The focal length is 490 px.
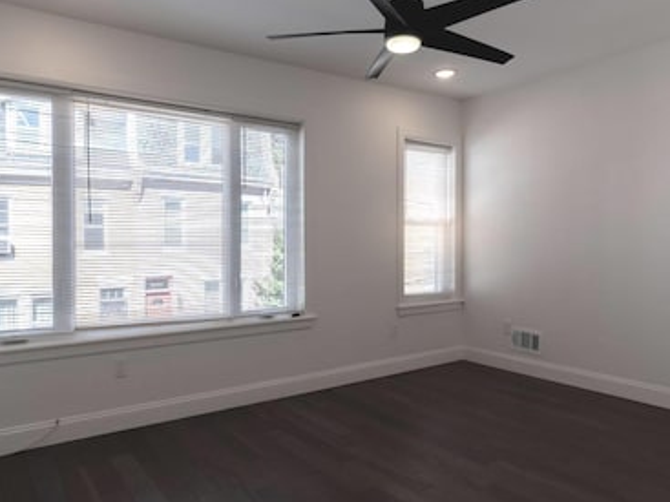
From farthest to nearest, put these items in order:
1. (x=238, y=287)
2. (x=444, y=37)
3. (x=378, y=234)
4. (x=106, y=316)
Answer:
(x=378, y=234), (x=238, y=287), (x=106, y=316), (x=444, y=37)

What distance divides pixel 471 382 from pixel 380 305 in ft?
3.44

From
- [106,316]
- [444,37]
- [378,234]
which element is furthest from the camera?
[378,234]

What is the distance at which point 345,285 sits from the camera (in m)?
4.39

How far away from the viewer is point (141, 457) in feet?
9.30

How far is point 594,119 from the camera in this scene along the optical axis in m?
4.25

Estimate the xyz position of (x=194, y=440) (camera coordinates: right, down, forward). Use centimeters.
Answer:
(-91, 121, 308)

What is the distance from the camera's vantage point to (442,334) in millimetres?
5119

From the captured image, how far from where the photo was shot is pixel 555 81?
177 inches

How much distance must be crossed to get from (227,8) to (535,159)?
308 centimetres

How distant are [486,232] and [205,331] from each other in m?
3.02

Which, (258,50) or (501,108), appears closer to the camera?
(258,50)

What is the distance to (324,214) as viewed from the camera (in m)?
4.24

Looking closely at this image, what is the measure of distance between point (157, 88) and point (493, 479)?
323cm

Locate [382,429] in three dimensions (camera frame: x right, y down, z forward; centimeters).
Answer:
(31, 121, 333)

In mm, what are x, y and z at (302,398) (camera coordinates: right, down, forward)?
(-277, 1192, 3945)

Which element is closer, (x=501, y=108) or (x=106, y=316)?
(x=106, y=316)

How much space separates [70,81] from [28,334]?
1624 mm

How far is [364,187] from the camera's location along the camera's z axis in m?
4.50

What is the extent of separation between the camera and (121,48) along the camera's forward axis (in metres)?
3.24

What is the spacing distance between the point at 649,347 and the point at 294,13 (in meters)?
3.61

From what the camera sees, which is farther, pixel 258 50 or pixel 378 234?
pixel 378 234

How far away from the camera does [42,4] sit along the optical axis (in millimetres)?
2891
